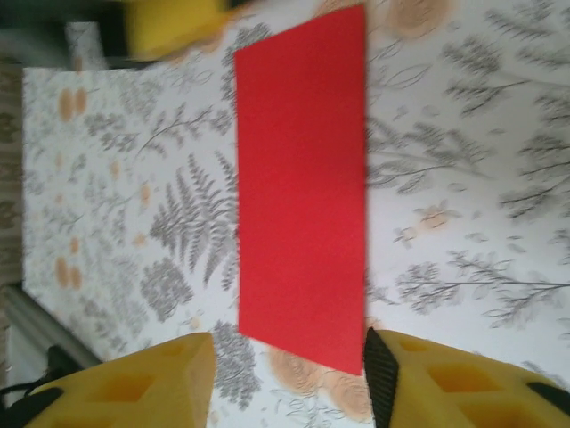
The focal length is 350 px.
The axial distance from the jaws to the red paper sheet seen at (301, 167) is 13cm.
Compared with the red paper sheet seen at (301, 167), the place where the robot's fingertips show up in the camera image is lower.
